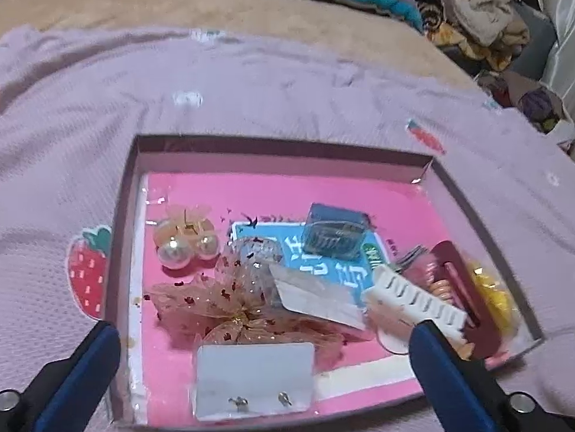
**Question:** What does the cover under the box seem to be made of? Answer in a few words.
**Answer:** Soft woven fabric

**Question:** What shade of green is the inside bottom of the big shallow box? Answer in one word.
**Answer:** Pink

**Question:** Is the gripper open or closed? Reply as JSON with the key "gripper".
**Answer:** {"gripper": "open"}

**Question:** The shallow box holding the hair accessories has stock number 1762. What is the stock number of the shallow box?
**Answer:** The shallow box's stock number is 1762.

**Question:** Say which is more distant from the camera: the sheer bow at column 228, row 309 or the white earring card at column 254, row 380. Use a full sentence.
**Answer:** Looking at the sheer bow at column 228, row 309 and the white earring card at column 254, row 380, the one further back is the sheer bow.

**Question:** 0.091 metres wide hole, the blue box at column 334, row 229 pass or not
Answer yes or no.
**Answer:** yes

